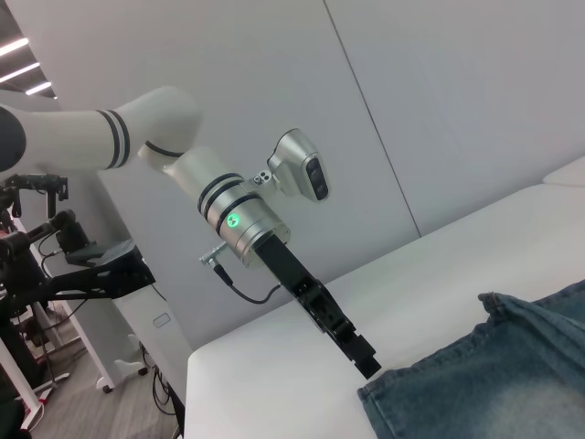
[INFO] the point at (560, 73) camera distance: 87.4 centimeters.
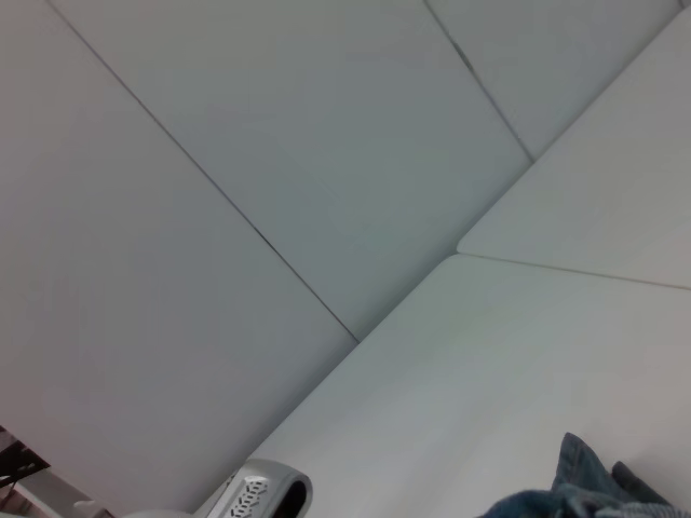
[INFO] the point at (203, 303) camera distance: 88.2 centimeters.
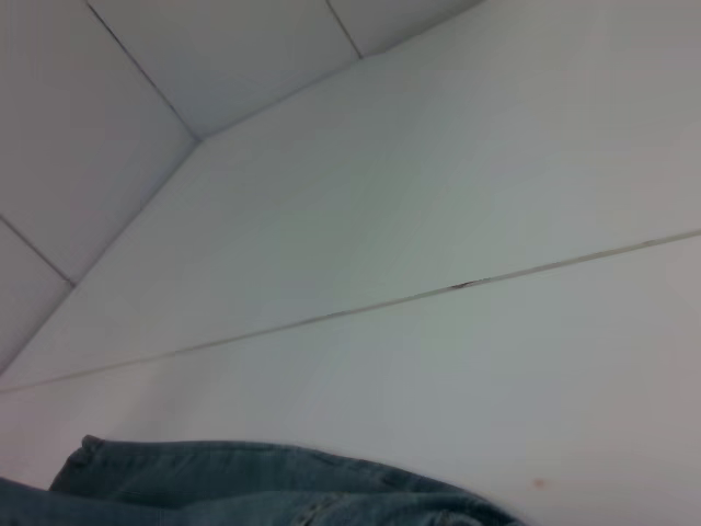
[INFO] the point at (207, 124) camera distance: 118.4 centimeters.
